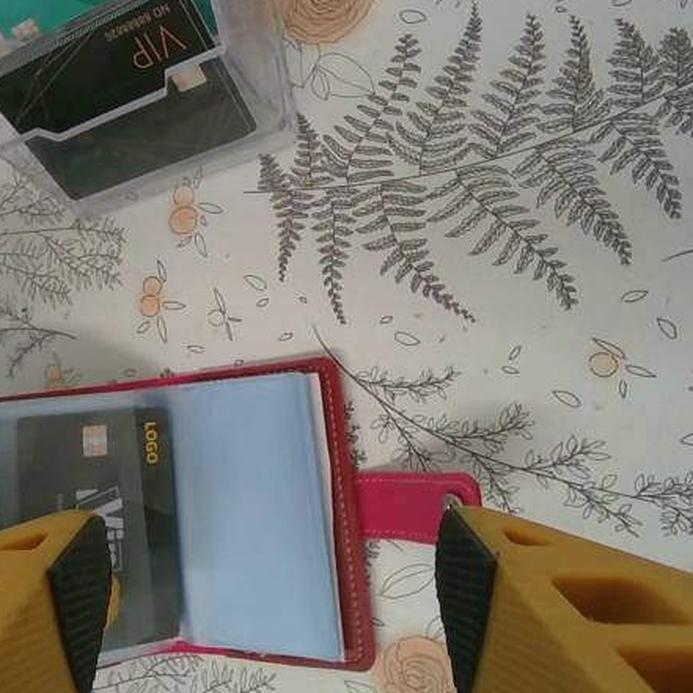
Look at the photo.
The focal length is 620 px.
Would advancing the gripper 200 mm along its pointing direction carry the fingertips beyond the point level with the card holder near (399,505)? Yes
If the robot picked up the card holder near (399,505), would it need to carry it left or right to reach the black credit card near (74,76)? left
Suppose the gripper extends 200 mm forward. Do the fingertips end up beyond the point level with the black credit card? Yes
In the camera frame, which vertical direction should the end effector take to avoid the black credit card: down or up? down
